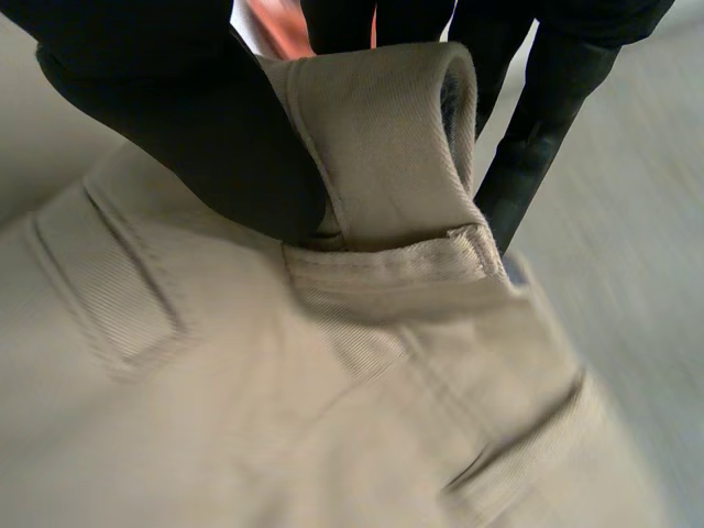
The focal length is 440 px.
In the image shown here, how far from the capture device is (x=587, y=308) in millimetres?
603

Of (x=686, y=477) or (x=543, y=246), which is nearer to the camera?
(x=686, y=477)

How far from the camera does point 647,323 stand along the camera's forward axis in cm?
56.4

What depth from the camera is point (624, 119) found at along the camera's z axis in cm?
67.3

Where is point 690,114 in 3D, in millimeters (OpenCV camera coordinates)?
(503, -214, 631)

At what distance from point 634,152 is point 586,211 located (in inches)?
4.53

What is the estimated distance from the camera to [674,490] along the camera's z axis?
0.496m

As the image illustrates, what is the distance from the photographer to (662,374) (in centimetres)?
53.8

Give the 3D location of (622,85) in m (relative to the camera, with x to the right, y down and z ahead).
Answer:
(0.444, -0.284, 0.695)

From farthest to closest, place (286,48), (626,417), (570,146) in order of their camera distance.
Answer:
(570,146) → (626,417) → (286,48)

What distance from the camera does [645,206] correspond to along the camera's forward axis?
61.5 centimetres

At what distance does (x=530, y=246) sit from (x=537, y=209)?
6.3 centimetres

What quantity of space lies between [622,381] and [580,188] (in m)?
0.289

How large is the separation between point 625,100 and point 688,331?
0.372 meters

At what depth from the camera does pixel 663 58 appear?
679mm

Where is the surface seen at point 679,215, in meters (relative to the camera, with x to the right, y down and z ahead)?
(0.457, -0.063, 0.592)

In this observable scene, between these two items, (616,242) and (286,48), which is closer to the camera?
(286,48)

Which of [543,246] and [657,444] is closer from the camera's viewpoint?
[657,444]

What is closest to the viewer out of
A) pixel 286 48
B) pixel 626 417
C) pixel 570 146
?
pixel 286 48

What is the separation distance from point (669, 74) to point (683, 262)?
0.312 metres

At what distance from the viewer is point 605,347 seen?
577mm

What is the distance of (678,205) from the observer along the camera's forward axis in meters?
0.596

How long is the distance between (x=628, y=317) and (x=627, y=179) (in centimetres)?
21.0
